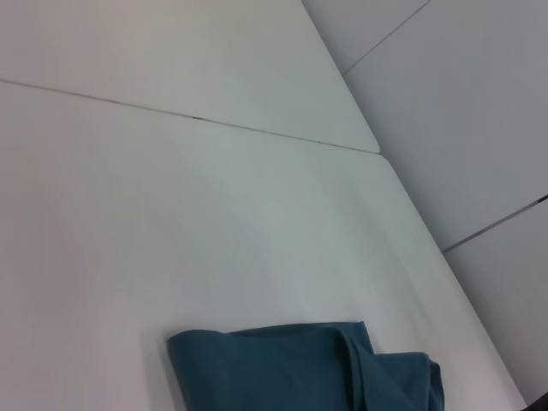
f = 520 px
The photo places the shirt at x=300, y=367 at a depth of 17.4 inches.
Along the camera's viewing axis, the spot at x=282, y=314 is 19.2 inches out.
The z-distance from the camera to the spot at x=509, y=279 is 32.6 inches.
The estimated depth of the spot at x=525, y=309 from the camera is 32.2 inches.
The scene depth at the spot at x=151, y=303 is 15.2 inches.
